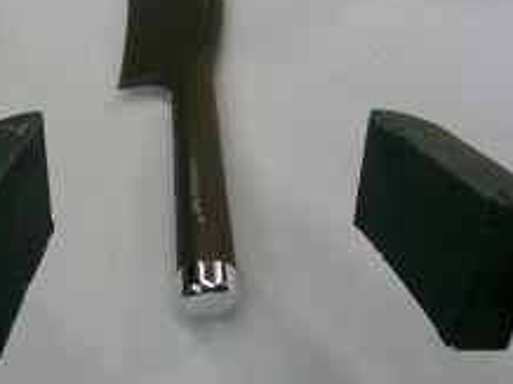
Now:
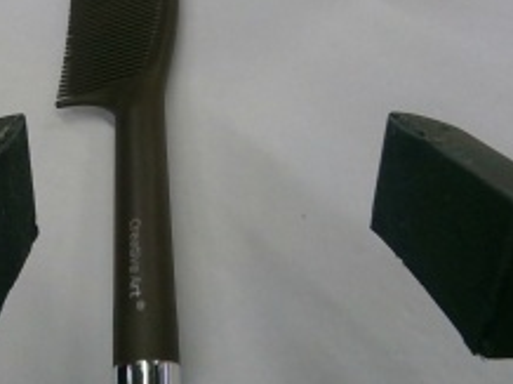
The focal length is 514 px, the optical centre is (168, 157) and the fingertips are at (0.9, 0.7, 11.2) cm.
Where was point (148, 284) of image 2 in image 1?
[207, 203]
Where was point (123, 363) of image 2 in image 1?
[187, 265]
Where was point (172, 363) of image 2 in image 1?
[231, 267]
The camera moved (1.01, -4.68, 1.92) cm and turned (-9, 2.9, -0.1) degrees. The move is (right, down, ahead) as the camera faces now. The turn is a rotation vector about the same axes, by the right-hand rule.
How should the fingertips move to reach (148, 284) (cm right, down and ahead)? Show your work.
Match in image 1: (207, 203)
Lens distortion: small
Without the rotation = (207, 203) rotated by (9, -2.9, 0.1) degrees = (181, 122)
Disparity in y = 122 - 284 = -162 px
Pixels from centre = 122 - 157 = -35 px
Depth = (focal length · move down - pixels from centre · move ahead) / disparity = (514 · (-4.68) - (-35) · 1.92) / (-162) = (-2405.52 - (-67.2)) / (-162) = -2338.32 / (-162) = 14.4 cm
Right of the camera = (x - centre x) · depth / focal length = (148 - 168) · 14.4 / 514 = -0.6 cm
Down from the camera = (y - centre y) · depth / focal length = (284 - 157) · 14.4 / 514 = 3.6 cm
From the fingertips = (right, down, depth) - fingertips = (-0.6, 3.6, 14.4) - (0.9, 0.7, 11.2) = (-1.5, 2.9, 3.2) cm
If I closed now, would that point be between the fingertips? no
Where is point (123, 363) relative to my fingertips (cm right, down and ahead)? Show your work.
Match in image 1: (187, 265)
Lens distortion: small
Without the rotation = (187, 265) rotated by (9, -2.9, 0.1) degrees = (161, 183)
Disparity in y = 183 - 363 = -180 px
Pixels from centre = 183 - 157 = 26 px
Depth = (focal length · move down - pixels from centre · move ahead) / disparity = (514 · (-4.68) - 26 · 1.92) / (-180) = (-2405.52 - 49.92) / (-180) = -2455.44 / (-180) = 13.6 cm
Right of the camera = (x - centre x) · depth / focal length = (123 - 168) · 13.6 / 514 = -1.2 cm
Down from the camera = (y - centre y) · depth / focal length = (363 - 157) · 13.6 / 514 = 5.5 cm
From the fingertips = (right, down, depth) - fingertips = (-1.2, 5.5, 13.6) - (0.9, 0.7, 11.2) = (-2.1, 4.8, 2.4) cm
If I closed now, would that point be between the fingertips? no
